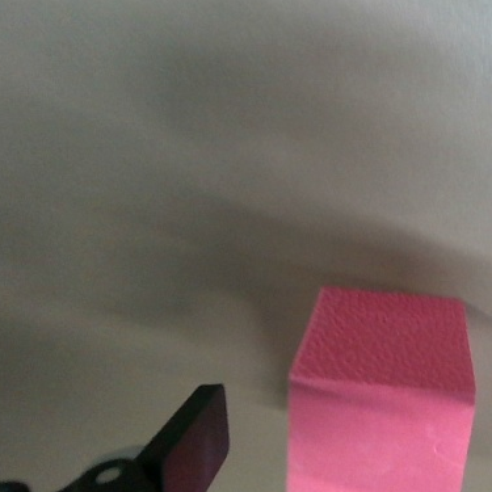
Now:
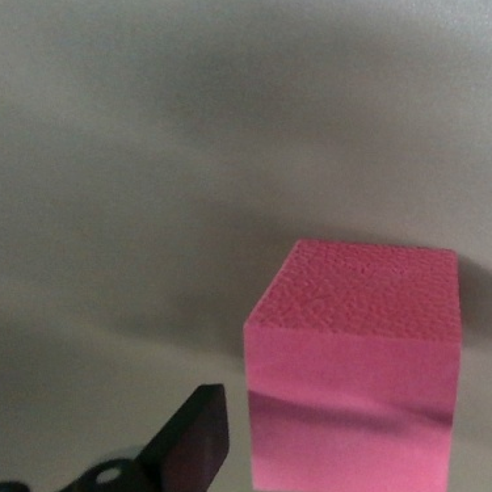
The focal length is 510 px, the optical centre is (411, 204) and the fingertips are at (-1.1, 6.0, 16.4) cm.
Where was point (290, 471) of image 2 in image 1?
out of view
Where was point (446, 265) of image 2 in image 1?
[456, 315]
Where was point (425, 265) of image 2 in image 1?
[438, 315]
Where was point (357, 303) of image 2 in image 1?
[384, 354]
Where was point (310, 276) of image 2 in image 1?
[338, 326]
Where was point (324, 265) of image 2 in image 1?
[349, 315]
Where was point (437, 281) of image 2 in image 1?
[450, 332]
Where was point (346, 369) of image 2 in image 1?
[377, 414]
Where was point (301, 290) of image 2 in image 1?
[333, 341]
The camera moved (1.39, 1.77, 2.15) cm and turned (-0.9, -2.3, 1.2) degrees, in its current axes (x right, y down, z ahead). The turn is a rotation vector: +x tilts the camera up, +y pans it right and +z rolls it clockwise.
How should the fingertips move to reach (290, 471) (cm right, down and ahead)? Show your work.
Same point in image 1: out of view, so can't triangulate
Depth ~ 14.4 cm
Right of the camera = (x - centre x) * depth / focal length = (290 - 411) * 14.4 / 510 = -3.4 cm
Down from the camera = (y - centre y) * depth / focal length = (471 - 204) * 14.4 / 510 = 7.5 cm
From the fingertips = (right, down, depth) - fingertips = (-3.4, 7.5, 14.4) - (-1.1, 6.0, 16.4) = (-2.3, 1.5, -2.0) cm
Between the fingers? maybe
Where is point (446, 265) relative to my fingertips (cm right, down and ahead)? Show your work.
Same point in image 1: (456, 315)
Lens distortion: small
With the camera's turn undone = (456, 315) rotated by (0.9, 2.3, -1.2) degrees = (479, 306)
Disparity in y = 306 - 265 = 41 px
Pixels from centre = 306 - 204 = 102 px
Depth = (focal length * move down - pixels from centre * move ahead) / disparity = (510 * 1.77 - 102 * 2.15) / 41 = (902.7 - 219.3) / 41 = 683.4 / 41 = 16.7 cm
Right of the camera = (x - centre x) * depth / focal length = (446 - 411) * 16.7 / 510 = 1.1 cm
Down from the camera = (y - centre y) * depth / focal length = (265 - 204) * 16.7 / 510 = 2.0 cm
From the fingertips = (right, down, depth) - fingertips = (1.1, 2.0, 16.7) - (-1.1, 6.0, 16.4) = (2.2, -4.0, 0.3) cm
Between the fingers? no
